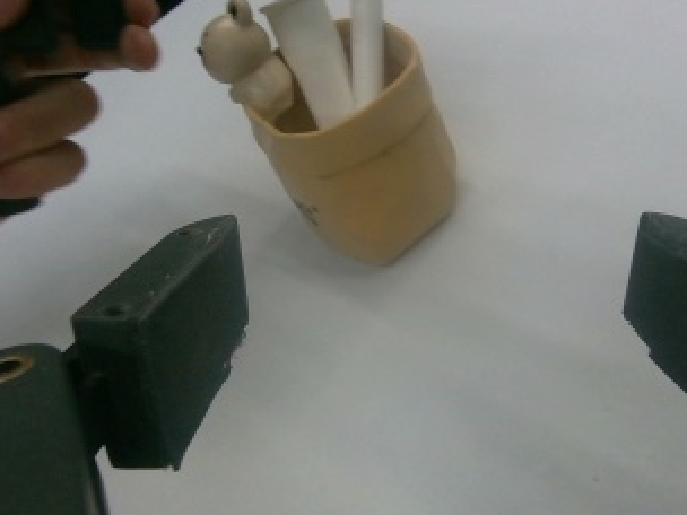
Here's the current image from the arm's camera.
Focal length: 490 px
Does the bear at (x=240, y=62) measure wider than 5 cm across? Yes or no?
no
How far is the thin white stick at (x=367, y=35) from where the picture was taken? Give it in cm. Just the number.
18.5
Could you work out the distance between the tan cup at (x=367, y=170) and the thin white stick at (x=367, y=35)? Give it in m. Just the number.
0.053
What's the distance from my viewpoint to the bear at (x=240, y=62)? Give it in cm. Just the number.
17.9
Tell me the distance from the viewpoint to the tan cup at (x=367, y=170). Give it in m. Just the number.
0.176
